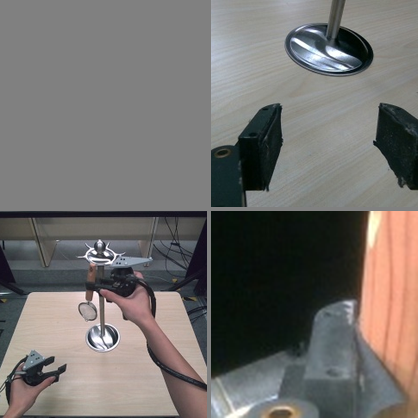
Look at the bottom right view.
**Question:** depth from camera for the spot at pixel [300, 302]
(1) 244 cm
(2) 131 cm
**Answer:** (2) 131 cm

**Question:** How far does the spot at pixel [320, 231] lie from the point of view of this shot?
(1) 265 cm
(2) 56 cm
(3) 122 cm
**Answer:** (3) 122 cm

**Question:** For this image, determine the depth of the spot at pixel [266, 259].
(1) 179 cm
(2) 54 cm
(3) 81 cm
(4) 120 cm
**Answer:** (4) 120 cm

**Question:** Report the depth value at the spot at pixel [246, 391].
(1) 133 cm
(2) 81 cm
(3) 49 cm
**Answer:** (1) 133 cm

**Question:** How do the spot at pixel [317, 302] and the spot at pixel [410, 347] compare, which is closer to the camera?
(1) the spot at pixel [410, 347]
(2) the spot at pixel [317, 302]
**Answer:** (1) the spot at pixel [410, 347]

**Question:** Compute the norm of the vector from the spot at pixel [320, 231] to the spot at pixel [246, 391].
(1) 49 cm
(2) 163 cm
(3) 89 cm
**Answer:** (1) 49 cm

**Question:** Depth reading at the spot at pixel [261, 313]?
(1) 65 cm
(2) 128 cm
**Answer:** (2) 128 cm

